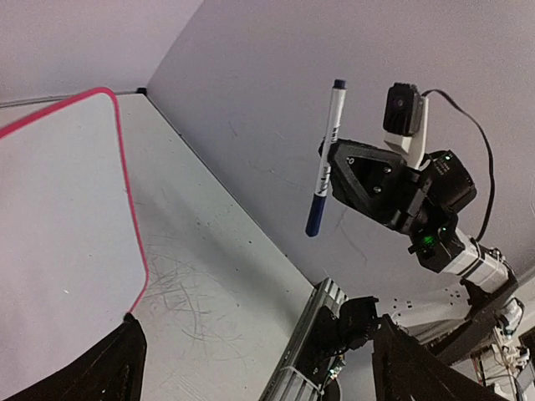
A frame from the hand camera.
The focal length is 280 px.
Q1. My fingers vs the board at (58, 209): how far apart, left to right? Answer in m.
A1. left by 0.166 m

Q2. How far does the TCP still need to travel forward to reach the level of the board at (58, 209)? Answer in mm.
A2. 107 mm

